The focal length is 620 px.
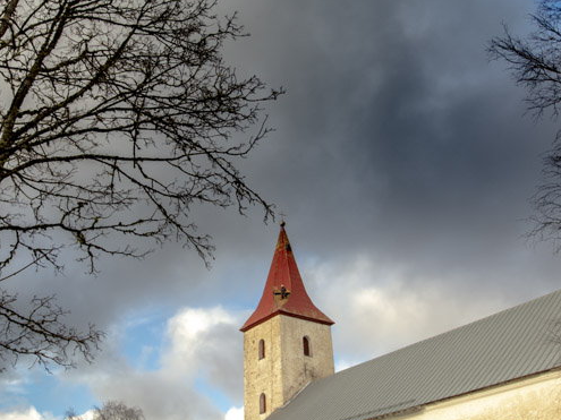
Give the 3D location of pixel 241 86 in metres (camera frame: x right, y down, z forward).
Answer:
(-0.38, -1.16, 5.82)

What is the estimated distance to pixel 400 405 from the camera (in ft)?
86.2

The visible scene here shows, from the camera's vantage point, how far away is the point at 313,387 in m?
36.3

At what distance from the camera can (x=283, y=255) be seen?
41.9 metres

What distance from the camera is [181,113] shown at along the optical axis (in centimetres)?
565

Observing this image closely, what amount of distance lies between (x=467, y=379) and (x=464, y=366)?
1.37 meters

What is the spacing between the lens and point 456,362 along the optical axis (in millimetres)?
26638

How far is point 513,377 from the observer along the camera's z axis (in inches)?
882

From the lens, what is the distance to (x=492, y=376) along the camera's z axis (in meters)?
23.6

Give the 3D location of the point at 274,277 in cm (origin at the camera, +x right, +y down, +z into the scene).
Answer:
(-54, 453, 4145)

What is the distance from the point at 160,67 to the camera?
562 cm

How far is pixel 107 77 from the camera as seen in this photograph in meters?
5.42

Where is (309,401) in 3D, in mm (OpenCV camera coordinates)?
(1483, 10520, 34321)
